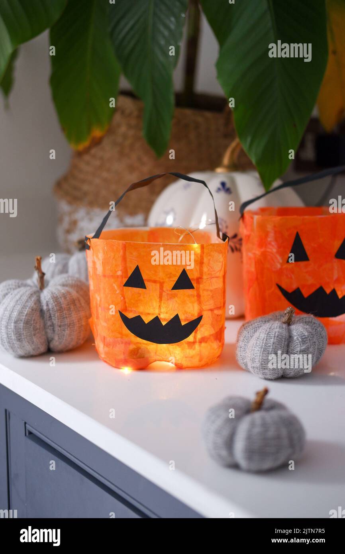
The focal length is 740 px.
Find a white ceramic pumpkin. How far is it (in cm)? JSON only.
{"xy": [202, 213], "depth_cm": 83.3}
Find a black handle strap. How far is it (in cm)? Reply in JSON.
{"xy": [146, 184], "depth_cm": 67.1}
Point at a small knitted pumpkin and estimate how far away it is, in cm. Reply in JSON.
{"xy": [252, 433], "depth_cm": 50.3}
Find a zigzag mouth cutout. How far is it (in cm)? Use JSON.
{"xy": [159, 328], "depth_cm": 66.3}
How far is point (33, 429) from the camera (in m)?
0.651
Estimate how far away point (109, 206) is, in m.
1.107
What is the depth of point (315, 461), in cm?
53.1
